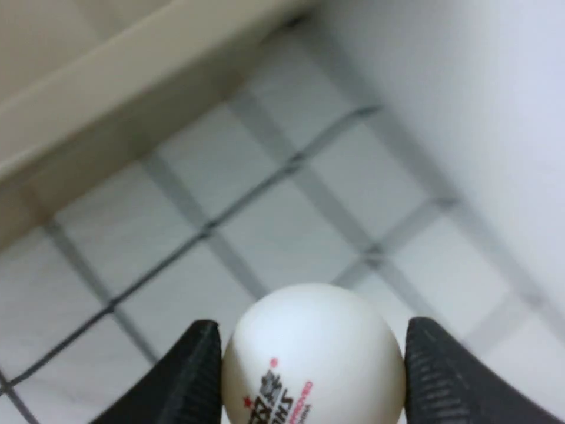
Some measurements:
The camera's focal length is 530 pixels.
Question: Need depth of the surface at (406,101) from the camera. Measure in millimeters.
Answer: About 200 mm.

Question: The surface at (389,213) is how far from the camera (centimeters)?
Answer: About 19.0 cm.

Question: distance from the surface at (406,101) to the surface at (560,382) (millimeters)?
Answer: About 113 mm.

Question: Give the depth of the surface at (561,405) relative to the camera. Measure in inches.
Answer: About 7.0 in.

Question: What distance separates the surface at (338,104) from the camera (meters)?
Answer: About 0.199 m.

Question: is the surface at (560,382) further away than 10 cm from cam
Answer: Yes.

